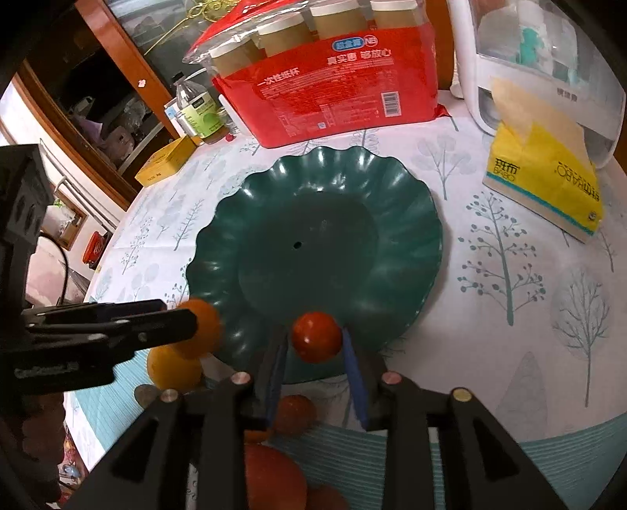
So how far away from us is the spot at pixel (240, 331) in this picture?
Options: 191 mm | 320 mm
191 mm

Is it more than 77 mm from the camera to the spot at pixel (478, 198)?
Options: No | Yes
Yes

the spot at pixel (195, 305) vs the spot at pixel (273, 91), which is further away
Options: the spot at pixel (273, 91) | the spot at pixel (195, 305)
the spot at pixel (273, 91)

please estimate depth for the spot at pixel (302, 181)
Options: 464 mm | 256 mm
256 mm

Depth of the spot at pixel (166, 142) from the viewer?
Options: 1191 mm | 2382 mm
1191 mm

